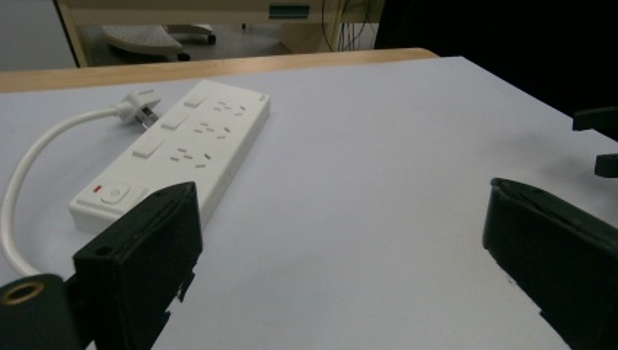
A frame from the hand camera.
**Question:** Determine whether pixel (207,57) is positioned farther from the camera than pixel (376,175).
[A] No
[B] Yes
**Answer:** B

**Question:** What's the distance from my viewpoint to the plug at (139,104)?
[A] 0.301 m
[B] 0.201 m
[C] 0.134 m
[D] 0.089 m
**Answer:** A

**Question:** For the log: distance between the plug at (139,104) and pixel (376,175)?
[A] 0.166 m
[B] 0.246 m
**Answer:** B

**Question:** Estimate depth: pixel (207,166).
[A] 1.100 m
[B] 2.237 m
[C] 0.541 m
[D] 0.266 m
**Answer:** D

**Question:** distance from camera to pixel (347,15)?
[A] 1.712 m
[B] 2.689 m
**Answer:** A

